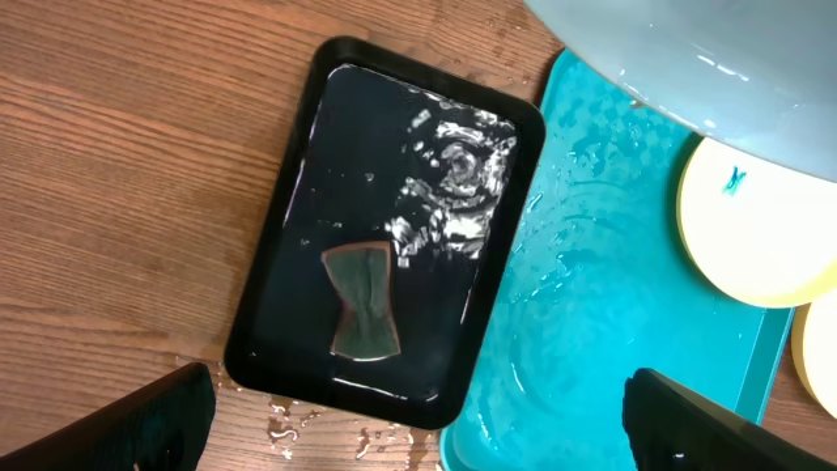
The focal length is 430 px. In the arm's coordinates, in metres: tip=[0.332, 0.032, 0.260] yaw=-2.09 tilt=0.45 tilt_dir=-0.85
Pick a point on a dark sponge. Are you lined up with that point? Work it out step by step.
Dark sponge: at (362, 302)
Spot straight below the gripper: (371, 271)
Gap right in the picture ≈ -0.006 m
Gap up in the picture ≈ -0.025 m
Picture right, in the arm's axes = (cos(yaw), sin(yaw)) = (cos(-2.09), sin(-2.09)) = (-0.496, -0.868)
Picture up, in the arm's axes = (-sin(yaw), cos(yaw)) = (0.868, -0.496)
Move = gap right * picture right + gap up * picture up = -0.006 * (-0.496, -0.868) + (-0.025) * (0.868, -0.496) = (-0.019, 0.018) m
Target = tip + move = (0.332, 0.032) + (-0.019, 0.018) = (0.313, 0.050) m
Length of the move = sqrt((-0.019)^2 + 0.018^2) = 0.026 m
Lined up (within 0.02 m)? 0.026 >= 0.02, so no
